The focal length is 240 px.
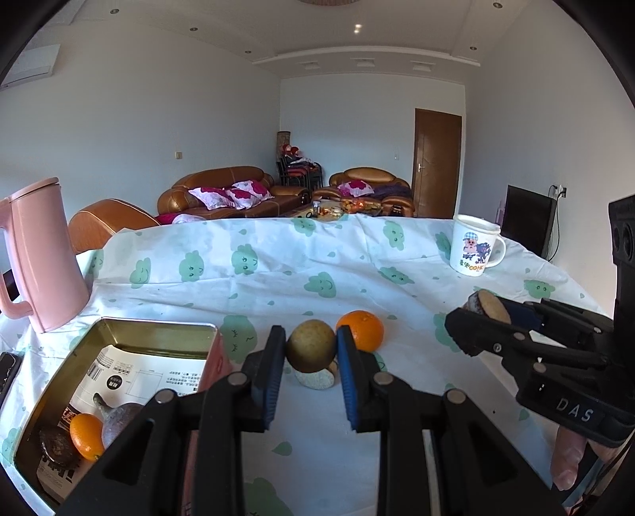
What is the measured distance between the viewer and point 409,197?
346.3 cm

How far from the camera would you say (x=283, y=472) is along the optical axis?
0.387 ft

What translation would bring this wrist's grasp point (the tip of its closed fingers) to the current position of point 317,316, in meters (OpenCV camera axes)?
(0.009, 0.017, 0.151)

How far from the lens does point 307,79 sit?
363.8cm

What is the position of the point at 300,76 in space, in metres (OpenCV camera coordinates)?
(-0.203, -3.841, 3.635)

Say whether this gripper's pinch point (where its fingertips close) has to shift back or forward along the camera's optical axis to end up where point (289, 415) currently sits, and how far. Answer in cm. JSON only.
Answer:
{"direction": "forward", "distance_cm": 3.2}

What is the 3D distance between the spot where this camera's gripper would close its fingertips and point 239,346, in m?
0.13

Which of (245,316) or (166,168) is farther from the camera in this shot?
(166,168)

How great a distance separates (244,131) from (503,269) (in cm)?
397.3

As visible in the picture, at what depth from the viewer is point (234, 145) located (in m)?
3.22

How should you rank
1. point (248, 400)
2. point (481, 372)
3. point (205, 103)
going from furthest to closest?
point (205, 103) > point (481, 372) > point (248, 400)

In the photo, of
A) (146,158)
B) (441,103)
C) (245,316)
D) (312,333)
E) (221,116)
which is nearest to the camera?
(312,333)

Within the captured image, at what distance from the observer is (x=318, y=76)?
11.662ft

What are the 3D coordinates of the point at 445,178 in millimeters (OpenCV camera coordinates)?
(2439, -1685, 3668)

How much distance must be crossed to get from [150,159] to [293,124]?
305.2 centimetres

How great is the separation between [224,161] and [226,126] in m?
0.56

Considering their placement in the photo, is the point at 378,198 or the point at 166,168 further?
the point at 378,198

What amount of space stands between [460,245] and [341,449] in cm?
38.7

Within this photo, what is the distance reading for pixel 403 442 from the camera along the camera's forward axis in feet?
0.16

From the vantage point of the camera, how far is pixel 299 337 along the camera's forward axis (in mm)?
109

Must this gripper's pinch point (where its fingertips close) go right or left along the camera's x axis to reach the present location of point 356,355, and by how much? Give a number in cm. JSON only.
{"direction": "right", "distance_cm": 1.9}

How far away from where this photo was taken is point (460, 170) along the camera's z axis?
3.50m

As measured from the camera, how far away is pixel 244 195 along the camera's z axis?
269.2 centimetres

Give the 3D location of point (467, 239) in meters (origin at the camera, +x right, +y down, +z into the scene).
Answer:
(0.275, -0.056, 0.360)

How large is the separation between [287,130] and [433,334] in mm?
4952

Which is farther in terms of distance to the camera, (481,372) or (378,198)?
(378,198)

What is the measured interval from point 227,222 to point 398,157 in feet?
13.93
